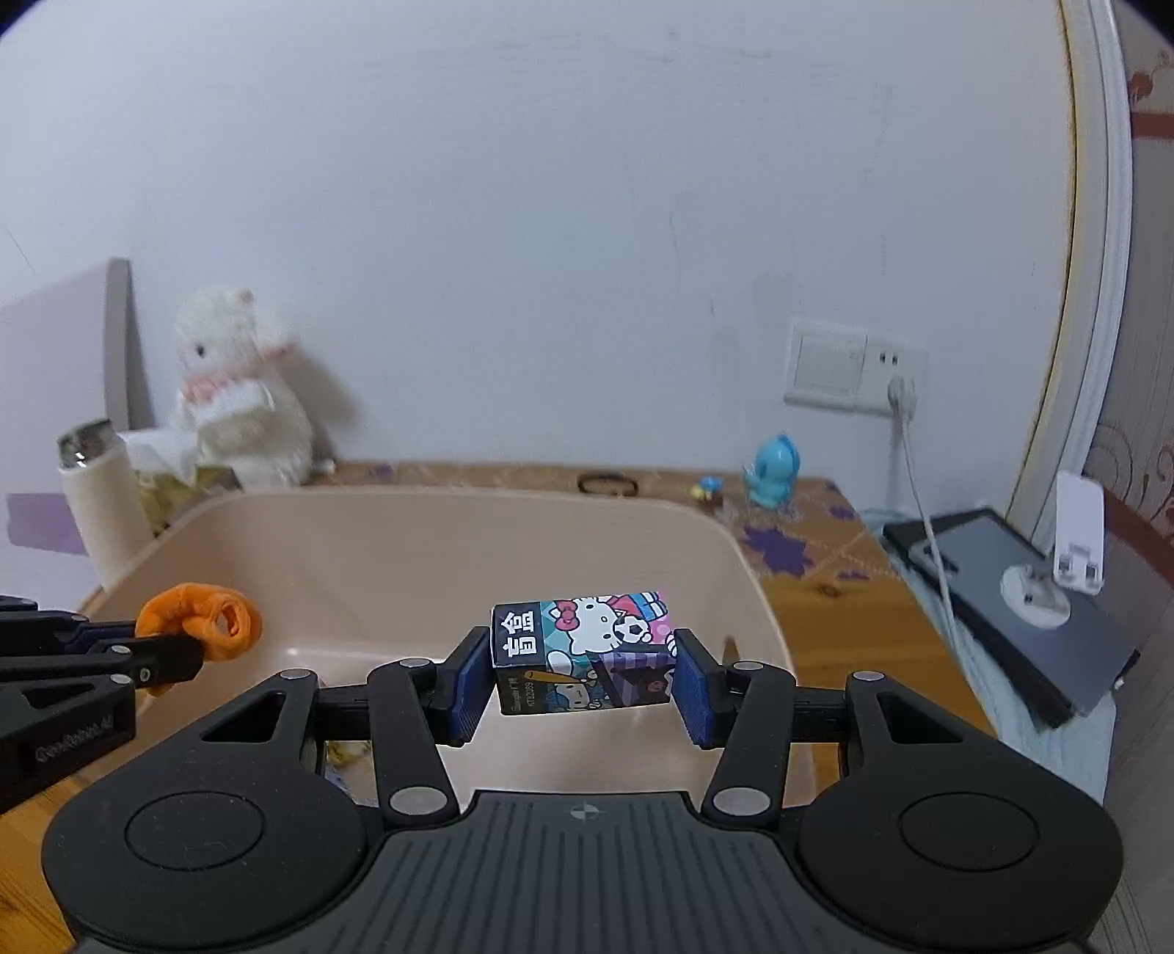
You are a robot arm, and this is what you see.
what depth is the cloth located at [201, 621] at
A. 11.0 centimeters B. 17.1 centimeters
B
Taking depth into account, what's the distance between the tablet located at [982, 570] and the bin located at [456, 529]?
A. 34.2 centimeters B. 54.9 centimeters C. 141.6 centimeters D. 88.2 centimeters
B
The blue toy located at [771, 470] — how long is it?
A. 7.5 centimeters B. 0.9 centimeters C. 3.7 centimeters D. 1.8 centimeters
A
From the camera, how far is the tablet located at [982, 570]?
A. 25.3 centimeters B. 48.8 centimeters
B
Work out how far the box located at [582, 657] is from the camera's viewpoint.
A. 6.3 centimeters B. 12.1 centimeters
B
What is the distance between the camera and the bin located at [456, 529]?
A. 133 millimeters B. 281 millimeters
B
